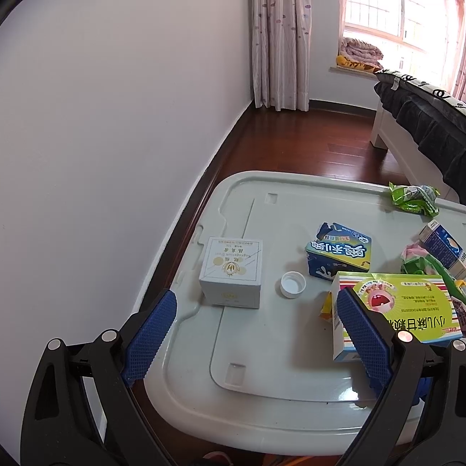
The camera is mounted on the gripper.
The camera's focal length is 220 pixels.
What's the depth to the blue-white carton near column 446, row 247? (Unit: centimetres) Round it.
26 centimetres
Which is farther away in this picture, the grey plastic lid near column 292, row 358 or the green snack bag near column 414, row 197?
The green snack bag
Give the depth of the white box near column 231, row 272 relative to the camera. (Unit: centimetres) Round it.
22 centimetres
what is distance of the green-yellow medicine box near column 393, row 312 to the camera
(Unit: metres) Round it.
0.16 metres
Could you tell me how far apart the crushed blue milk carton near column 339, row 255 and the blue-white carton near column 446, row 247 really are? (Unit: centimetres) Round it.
21 centimetres
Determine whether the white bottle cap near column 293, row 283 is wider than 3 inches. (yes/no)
No
